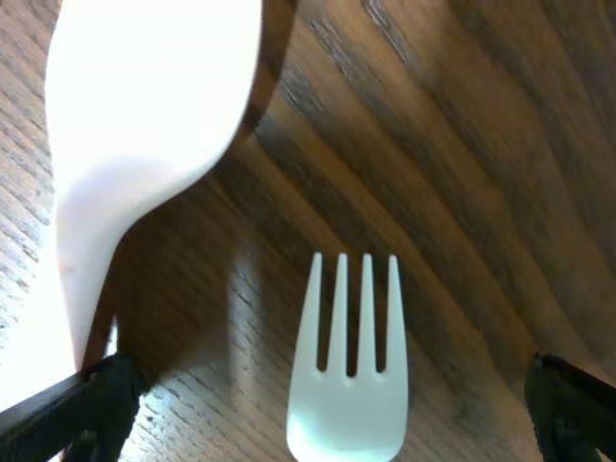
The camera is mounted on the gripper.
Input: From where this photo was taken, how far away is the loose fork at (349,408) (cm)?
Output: 9.0 cm
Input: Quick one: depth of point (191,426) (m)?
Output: 0.103 m
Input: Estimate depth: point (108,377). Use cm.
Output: 8.7 cm
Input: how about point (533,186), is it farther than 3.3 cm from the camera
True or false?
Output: true
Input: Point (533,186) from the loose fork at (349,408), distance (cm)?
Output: 6.0 cm
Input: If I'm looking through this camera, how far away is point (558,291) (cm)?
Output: 8.9 cm
